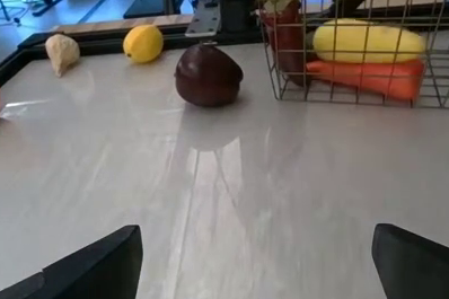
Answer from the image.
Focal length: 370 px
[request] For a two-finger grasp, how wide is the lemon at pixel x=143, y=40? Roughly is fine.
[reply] approximately 6 cm
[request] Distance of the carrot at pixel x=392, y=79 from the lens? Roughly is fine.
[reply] approximately 38 cm
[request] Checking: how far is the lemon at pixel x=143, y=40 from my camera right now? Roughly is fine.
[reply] approximately 53 cm
